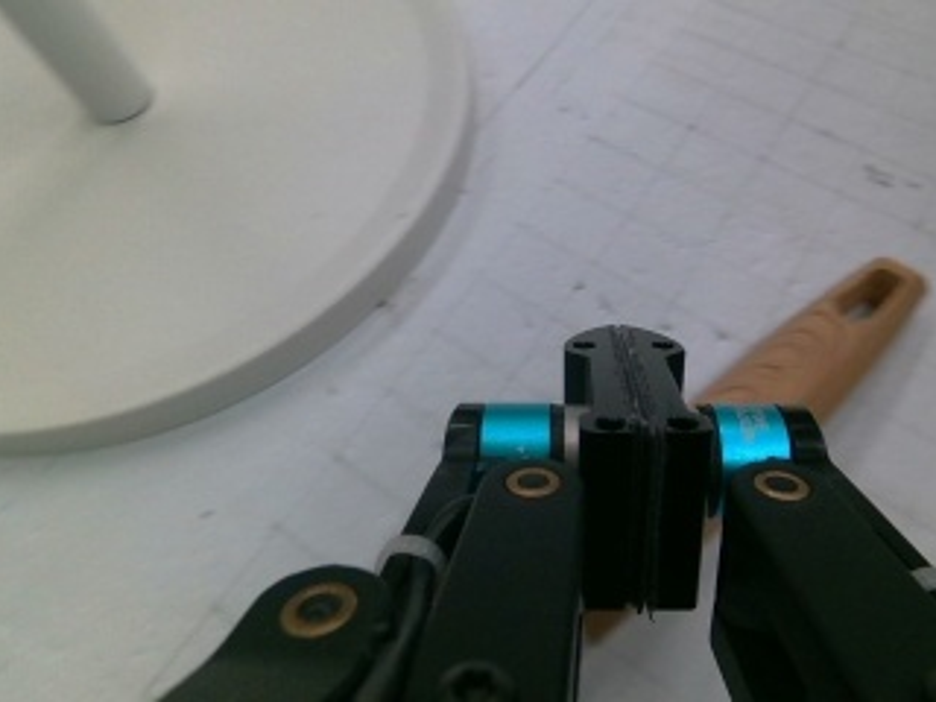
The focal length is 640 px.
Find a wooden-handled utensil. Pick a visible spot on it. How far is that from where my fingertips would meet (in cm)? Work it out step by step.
Where the fingertips would meet: at (610, 392), depth ≈ 11.4 cm
Wooden-handled utensil: at (814, 343), depth ≈ 14.8 cm
Ahead = object depth − fingertip depth = 14.8 − 11.4 = 3.4 cm
Right of the fingertips ≈ 5.1 cm
Down from the fingertips ≈ -0.9 cm
Total distance = √(ahead² + right² + down²) = √(3.4² + 5.1² + (-0.9)²) = 6.2 cm
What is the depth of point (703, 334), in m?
0.162
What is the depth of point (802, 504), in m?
0.063
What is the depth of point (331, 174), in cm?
17.5
